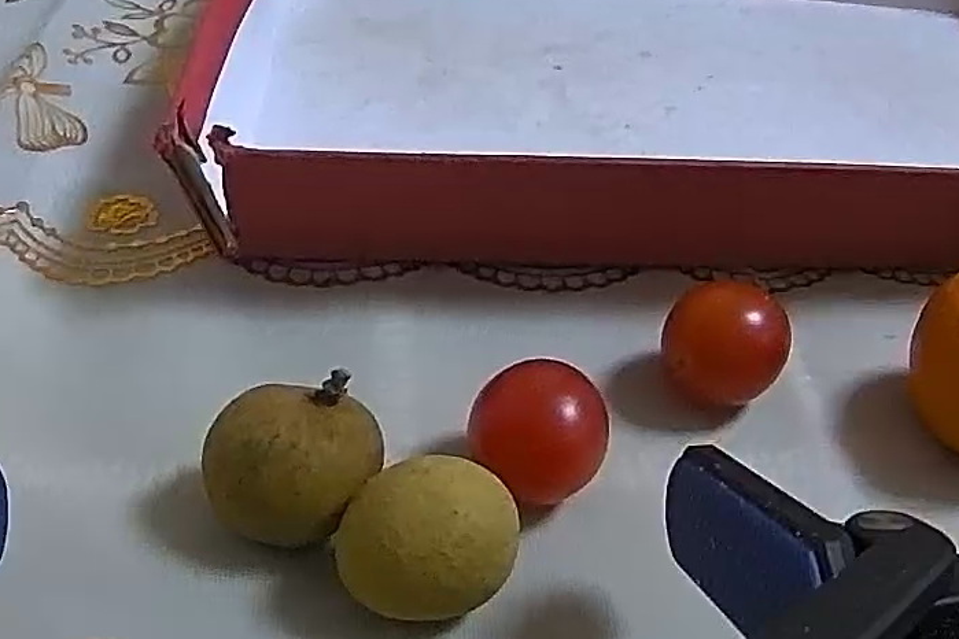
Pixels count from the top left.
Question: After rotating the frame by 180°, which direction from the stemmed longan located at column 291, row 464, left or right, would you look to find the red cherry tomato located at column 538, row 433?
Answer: Left.

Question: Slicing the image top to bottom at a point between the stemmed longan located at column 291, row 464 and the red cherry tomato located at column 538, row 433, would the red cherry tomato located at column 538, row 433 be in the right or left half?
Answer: Right.

